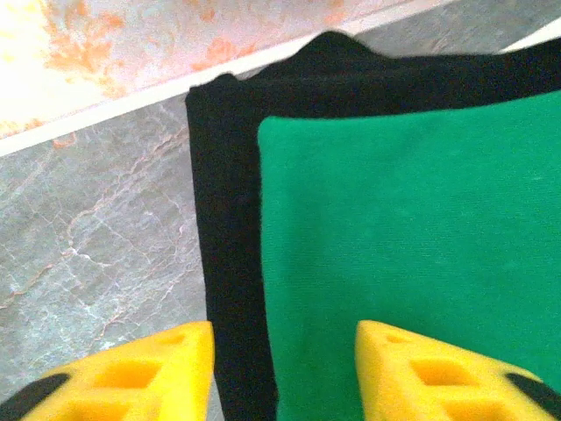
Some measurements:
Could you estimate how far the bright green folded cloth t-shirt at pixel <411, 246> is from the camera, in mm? Close to 110 millimeters.
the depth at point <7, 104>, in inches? The camera is 7.1 inches from point <7, 104>.
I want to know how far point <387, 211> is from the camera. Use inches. Its depth is about 4.5 inches.
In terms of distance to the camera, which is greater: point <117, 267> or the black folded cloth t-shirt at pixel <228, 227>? The farther one is point <117, 267>.
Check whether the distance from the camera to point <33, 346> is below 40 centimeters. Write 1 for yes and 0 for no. 1
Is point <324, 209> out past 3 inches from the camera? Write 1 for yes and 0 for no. 1
